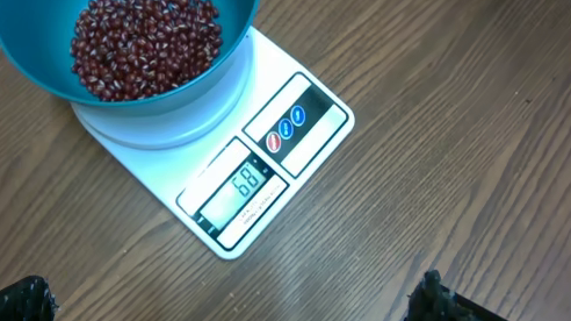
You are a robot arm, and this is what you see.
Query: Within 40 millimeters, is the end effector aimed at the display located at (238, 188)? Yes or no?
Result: no
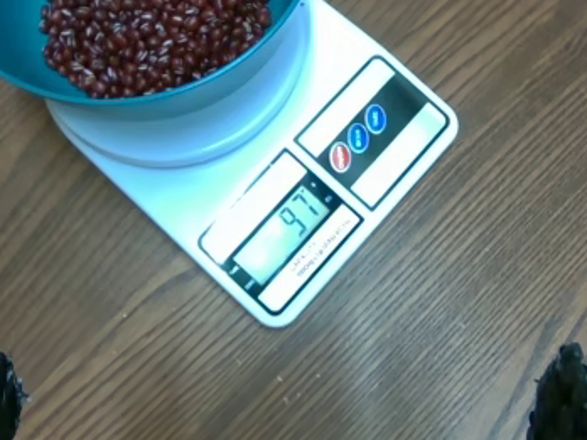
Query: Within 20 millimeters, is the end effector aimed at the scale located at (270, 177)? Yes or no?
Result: no
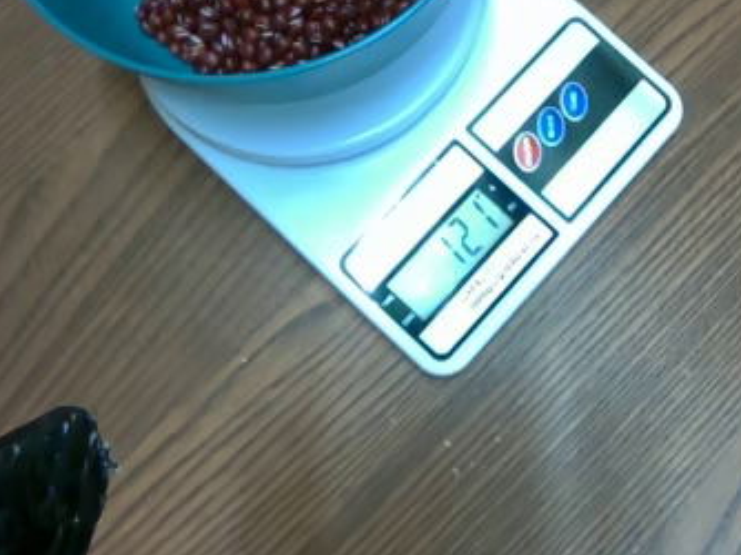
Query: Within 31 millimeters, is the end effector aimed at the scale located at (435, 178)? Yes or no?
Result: no
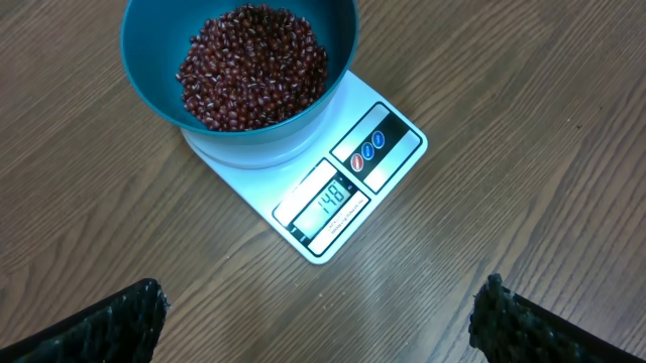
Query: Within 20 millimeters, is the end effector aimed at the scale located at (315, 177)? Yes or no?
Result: no
